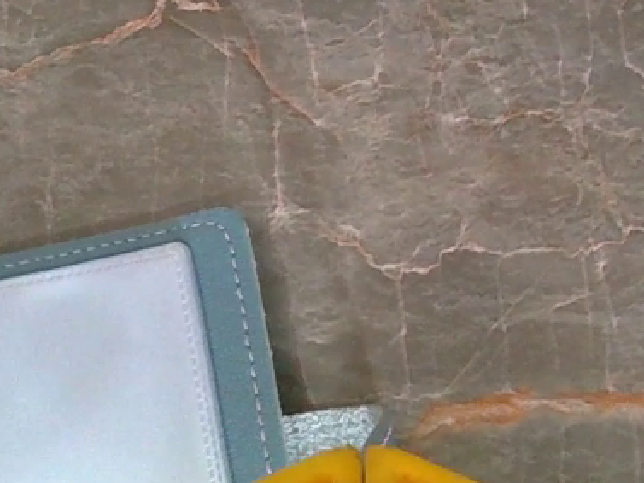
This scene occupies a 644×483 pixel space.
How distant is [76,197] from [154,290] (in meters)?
0.029

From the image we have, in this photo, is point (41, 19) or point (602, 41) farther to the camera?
point (41, 19)

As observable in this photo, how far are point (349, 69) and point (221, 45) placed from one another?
28 mm

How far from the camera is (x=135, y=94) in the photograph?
0.144 m

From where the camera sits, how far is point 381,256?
0.431 ft

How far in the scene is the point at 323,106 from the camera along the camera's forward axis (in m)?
0.136

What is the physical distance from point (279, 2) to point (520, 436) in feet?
0.326

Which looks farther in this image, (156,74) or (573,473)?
(156,74)

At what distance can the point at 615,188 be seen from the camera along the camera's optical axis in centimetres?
12.4

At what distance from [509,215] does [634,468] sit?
2.05 inches

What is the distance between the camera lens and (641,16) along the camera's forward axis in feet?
0.410

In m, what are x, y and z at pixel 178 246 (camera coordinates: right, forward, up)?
(-0.029, 0.136, -0.001)

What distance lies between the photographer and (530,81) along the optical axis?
128mm

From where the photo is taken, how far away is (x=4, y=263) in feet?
0.476

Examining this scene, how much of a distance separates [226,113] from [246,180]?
0.049 feet

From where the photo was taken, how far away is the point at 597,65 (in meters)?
0.126

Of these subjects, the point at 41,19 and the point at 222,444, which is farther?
the point at 41,19

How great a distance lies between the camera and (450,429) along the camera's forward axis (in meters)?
0.127

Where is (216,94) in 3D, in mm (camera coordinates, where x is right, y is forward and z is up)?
(-22, 141, 31)

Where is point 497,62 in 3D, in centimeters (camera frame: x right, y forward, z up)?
(3.5, 13.0, 3.6)

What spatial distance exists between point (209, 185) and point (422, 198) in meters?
0.044
